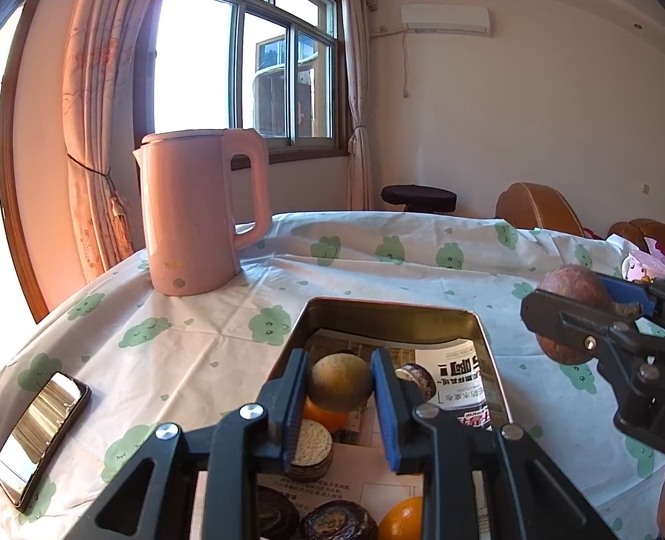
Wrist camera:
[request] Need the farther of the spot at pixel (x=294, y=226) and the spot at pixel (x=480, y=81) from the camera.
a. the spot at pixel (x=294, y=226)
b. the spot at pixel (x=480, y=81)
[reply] b.
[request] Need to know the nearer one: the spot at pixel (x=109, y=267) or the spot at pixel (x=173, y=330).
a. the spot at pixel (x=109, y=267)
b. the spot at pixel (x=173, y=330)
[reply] b.
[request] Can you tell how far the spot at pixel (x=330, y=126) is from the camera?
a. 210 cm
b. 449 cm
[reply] a.
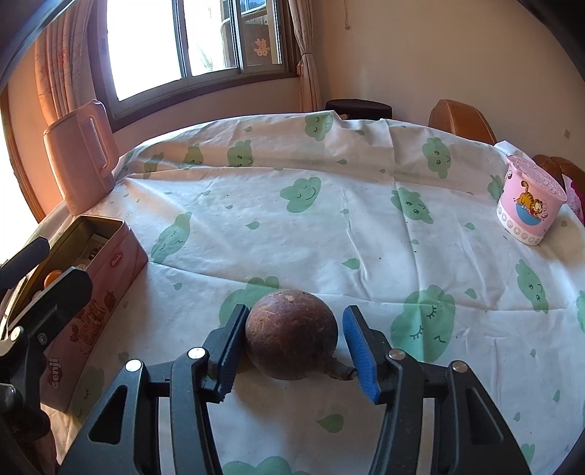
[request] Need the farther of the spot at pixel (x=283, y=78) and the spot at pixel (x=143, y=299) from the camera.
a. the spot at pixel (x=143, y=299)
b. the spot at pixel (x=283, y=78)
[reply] b.
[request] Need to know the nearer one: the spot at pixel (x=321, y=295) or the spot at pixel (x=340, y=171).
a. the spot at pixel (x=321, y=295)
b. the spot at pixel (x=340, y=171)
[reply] a.
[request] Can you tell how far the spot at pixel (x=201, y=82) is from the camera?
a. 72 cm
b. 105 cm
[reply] b.
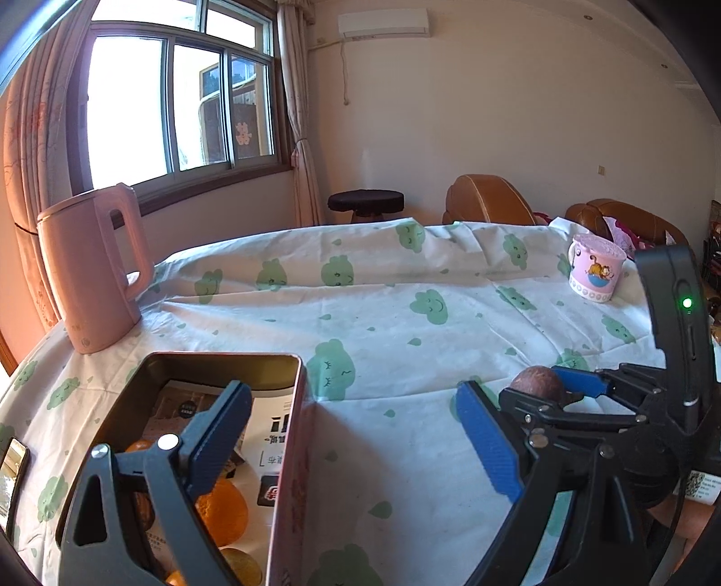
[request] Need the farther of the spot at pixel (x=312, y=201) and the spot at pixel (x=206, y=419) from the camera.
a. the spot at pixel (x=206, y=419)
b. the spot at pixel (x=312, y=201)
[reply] b.
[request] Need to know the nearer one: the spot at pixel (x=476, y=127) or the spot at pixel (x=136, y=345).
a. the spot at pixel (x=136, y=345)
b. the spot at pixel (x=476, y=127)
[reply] a.
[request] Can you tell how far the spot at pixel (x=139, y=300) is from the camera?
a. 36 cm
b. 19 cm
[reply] a.
